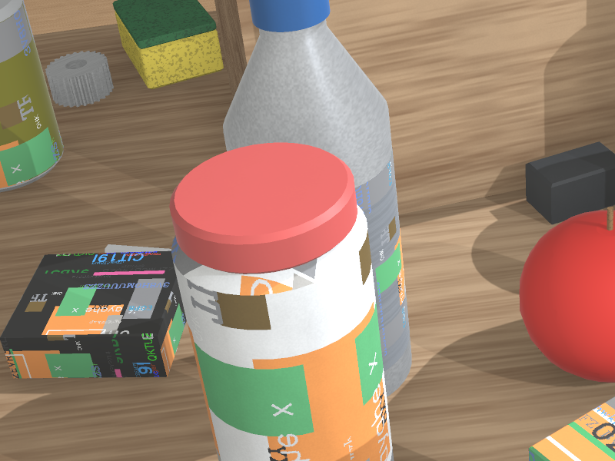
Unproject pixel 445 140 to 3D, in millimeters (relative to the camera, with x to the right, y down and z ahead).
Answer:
(73, -48, 614)

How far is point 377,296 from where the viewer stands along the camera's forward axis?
1.583 ft

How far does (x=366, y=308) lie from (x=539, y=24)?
9.90 inches

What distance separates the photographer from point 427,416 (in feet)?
1.637

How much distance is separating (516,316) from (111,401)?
0.194m

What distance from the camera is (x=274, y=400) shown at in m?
0.395

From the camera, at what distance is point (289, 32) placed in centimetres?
43.1

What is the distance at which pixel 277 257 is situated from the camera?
1.200ft

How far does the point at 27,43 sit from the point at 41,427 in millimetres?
259

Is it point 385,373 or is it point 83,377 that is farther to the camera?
point 83,377

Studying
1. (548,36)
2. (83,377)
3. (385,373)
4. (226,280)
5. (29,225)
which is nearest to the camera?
(226,280)

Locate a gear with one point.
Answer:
[79, 78]

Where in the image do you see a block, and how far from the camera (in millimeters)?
(572, 182), 596 millimeters

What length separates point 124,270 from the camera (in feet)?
1.884

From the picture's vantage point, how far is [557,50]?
598mm

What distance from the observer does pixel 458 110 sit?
606 millimetres

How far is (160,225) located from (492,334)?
0.694 ft

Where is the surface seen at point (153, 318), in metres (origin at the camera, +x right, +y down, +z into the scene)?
(-0.072, 0.041, 0.538)

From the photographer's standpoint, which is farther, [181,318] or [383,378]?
[181,318]
